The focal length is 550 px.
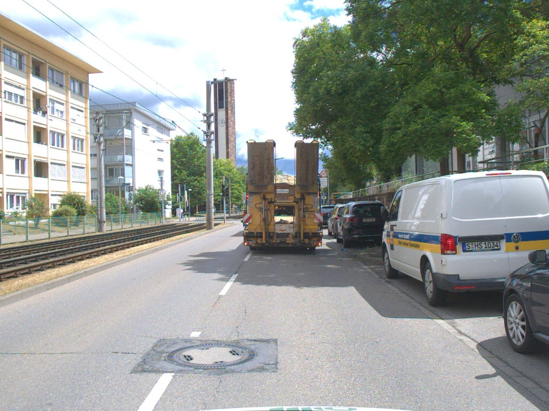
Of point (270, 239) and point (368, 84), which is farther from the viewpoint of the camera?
point (270, 239)

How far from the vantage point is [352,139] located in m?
14.2

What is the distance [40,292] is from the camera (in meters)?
9.69

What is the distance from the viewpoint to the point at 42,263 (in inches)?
726

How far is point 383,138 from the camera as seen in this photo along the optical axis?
1420 cm

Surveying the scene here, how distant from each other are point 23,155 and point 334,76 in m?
36.0

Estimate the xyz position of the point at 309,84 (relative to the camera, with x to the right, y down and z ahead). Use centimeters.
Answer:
(99, -329, 1574)

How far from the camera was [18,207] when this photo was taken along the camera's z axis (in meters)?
43.0

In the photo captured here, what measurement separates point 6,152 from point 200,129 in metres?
16.7

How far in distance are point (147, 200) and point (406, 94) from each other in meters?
56.9

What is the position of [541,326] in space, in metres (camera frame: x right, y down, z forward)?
(2.63, 1.14, 5.42)

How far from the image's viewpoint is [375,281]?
1146 centimetres

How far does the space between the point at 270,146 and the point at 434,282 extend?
9.36 metres

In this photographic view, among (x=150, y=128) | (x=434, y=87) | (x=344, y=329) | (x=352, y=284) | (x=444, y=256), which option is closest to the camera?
(x=344, y=329)

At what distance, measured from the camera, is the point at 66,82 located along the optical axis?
50.7 meters

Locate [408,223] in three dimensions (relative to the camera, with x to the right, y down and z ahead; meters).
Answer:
(2.44, 0.32, 10.04)

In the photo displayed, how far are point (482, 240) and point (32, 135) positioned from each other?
43323mm

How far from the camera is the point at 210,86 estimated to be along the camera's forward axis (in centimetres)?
3746

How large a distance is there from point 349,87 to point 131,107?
59.4 metres

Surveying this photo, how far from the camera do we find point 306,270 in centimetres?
1370

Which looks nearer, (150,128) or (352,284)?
(352,284)

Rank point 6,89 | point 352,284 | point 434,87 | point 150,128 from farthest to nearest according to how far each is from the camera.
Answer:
point 150,128, point 6,89, point 434,87, point 352,284

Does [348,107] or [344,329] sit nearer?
[344,329]
